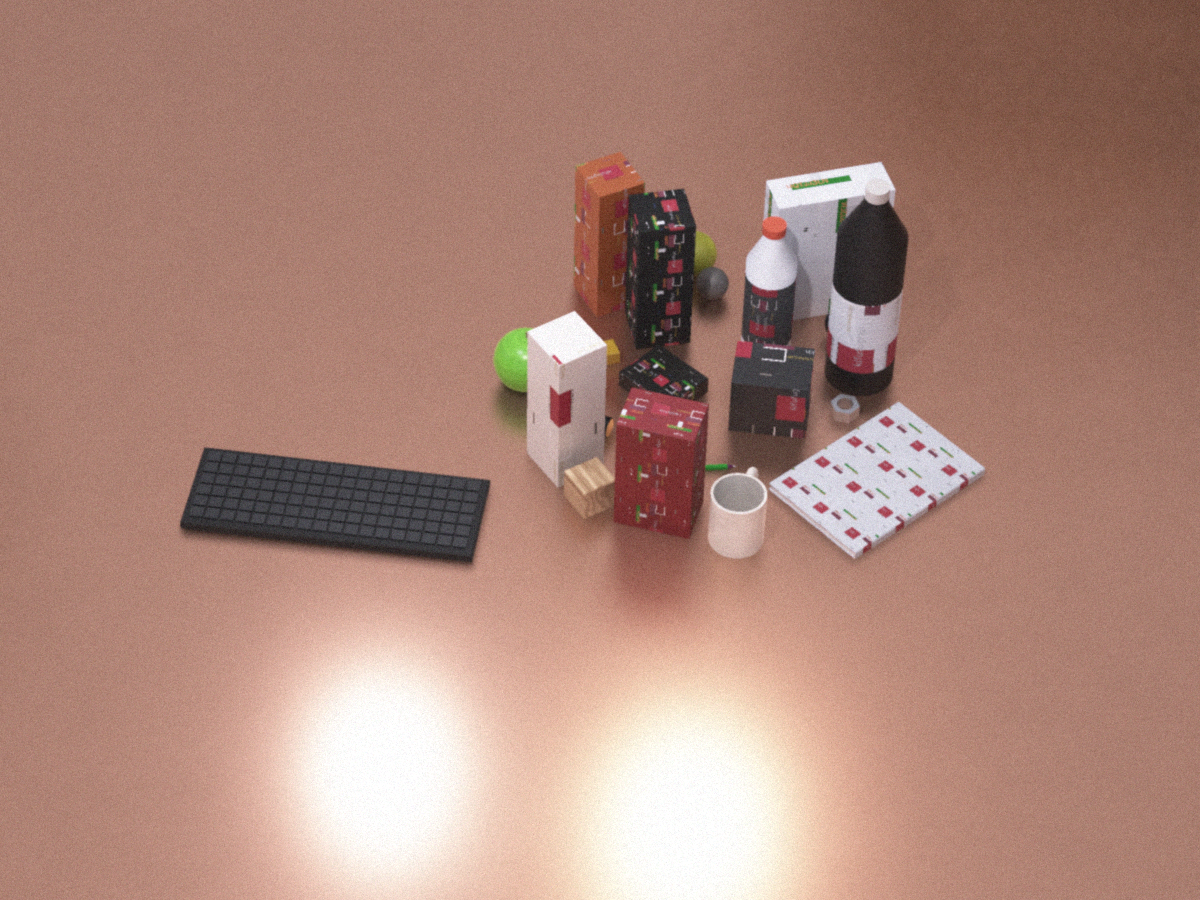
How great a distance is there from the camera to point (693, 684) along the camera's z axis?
3709 millimetres

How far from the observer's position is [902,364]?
4.09 meters

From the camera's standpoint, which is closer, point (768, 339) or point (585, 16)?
point (768, 339)

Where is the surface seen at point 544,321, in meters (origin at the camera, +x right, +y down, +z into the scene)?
(-0.072, -0.166, 4.138)

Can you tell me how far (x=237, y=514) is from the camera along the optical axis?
3.86 m

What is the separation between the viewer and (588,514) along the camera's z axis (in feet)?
12.76

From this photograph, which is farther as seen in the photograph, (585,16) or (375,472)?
(585,16)

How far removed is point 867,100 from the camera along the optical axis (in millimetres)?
4467

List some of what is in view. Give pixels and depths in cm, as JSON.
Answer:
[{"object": "box", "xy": [660, 268], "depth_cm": 401.1}]

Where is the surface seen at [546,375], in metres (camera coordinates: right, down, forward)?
(-0.064, -0.089, 3.823)

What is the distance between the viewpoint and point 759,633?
12.356 feet

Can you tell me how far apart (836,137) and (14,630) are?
1369 millimetres

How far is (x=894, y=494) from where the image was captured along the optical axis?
391.5 centimetres

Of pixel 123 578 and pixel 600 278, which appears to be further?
pixel 600 278

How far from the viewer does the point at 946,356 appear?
13.467 feet

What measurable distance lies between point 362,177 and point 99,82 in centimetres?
42.5

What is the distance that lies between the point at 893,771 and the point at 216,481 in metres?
0.91

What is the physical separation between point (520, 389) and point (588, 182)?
10.78 inches
